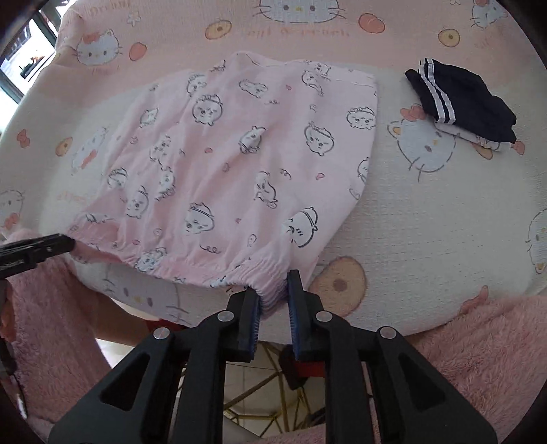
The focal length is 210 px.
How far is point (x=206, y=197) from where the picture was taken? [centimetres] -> About 15.5 centimeters.
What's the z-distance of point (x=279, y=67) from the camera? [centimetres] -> About 19.0 centimeters.
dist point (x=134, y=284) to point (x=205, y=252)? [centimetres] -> About 10.3 centimeters.
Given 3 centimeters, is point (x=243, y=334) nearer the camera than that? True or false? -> False.
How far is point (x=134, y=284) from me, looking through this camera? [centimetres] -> About 17.1 centimeters.
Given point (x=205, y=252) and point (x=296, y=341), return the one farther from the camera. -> Point (x=205, y=252).
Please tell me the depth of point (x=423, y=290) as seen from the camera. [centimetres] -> About 12.7 centimeters.
